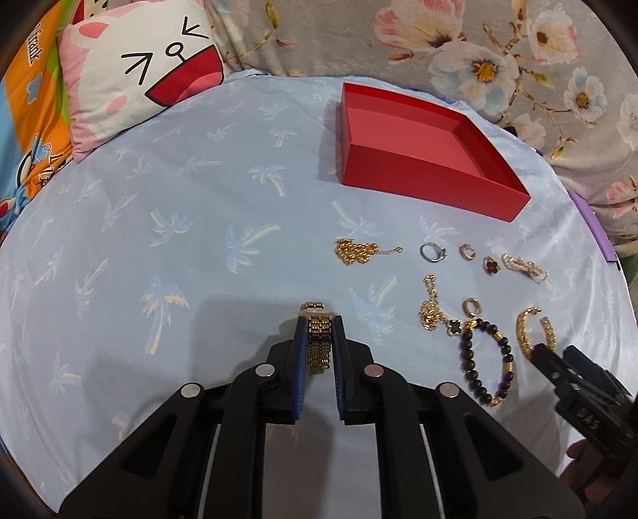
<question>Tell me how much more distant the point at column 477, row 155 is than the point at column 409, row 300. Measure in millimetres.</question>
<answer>152 millimetres</answer>
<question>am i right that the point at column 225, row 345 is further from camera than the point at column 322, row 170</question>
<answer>No</answer>
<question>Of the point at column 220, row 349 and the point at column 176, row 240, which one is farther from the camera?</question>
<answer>The point at column 176, row 240</answer>
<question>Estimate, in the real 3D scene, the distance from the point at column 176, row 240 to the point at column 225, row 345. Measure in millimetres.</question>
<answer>98 millimetres</answer>
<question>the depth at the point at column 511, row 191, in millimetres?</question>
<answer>212 millimetres</answer>
